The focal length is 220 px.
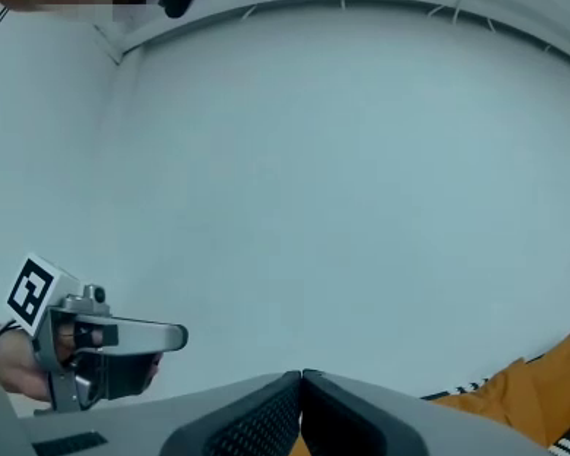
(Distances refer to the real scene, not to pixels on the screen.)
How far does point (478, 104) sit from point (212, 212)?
144.6cm

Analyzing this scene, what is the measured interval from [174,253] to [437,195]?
115.1 centimetres

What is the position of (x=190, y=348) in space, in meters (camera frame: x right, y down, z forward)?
(-0.415, 0.507, 0.836)

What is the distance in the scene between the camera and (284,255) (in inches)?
33.53

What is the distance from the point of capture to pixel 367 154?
2.887 ft

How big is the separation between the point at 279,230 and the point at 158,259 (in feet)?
1.851

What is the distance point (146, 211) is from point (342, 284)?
0.937 m

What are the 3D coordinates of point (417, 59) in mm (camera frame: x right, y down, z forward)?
(694, -950, 948)

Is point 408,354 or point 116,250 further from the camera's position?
point 116,250

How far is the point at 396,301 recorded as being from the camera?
75.2 cm

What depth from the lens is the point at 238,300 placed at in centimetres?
84.5

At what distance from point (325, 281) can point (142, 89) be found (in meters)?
1.484

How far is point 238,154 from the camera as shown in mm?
957

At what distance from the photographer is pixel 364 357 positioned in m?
0.730

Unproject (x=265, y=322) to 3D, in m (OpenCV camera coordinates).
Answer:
(-0.082, 0.367, 0.816)

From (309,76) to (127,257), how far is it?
1226 millimetres

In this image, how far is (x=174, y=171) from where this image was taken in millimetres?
986

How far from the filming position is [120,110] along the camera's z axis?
3.513ft

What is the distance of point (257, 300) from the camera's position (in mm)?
835

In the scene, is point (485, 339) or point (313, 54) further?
point (313, 54)
